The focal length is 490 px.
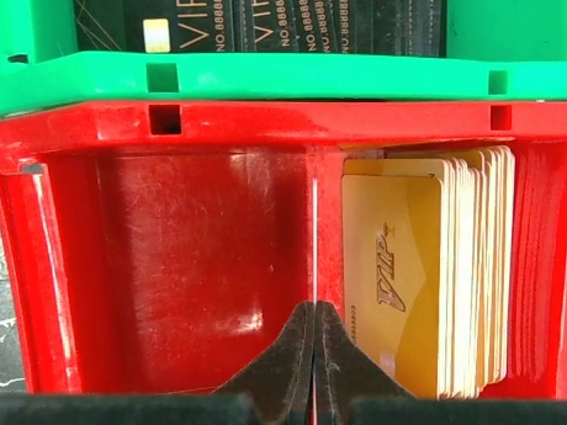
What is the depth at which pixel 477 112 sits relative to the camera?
130 millimetres

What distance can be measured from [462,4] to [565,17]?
2.33 inches

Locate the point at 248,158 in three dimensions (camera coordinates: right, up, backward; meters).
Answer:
(-0.014, 0.021, -0.196)

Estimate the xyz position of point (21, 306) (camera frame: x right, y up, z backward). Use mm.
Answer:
(-83, -30, -156)

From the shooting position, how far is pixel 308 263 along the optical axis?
0.205 metres

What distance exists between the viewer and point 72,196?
161 millimetres

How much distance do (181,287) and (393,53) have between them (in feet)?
0.409

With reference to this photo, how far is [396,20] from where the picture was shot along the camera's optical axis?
0.189m

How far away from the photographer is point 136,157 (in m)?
0.188

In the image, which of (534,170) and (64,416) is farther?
(534,170)

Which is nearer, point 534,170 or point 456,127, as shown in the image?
point 456,127

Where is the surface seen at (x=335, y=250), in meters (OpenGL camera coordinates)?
(0.023, -0.016, -0.206)

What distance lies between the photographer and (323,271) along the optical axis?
0.677 ft

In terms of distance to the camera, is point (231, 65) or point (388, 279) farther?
point (388, 279)

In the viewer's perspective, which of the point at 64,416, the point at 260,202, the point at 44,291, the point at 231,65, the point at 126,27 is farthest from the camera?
the point at 260,202

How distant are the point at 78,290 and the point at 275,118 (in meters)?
0.087

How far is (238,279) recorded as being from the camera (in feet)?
0.658

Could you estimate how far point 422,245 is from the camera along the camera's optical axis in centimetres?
16.7

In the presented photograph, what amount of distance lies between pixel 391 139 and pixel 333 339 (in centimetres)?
5.7

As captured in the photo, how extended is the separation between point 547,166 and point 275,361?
11.1cm

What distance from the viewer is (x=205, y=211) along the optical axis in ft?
0.640

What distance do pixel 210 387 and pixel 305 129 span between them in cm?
12.9

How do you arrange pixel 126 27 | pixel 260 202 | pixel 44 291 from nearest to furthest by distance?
pixel 44 291 → pixel 126 27 → pixel 260 202
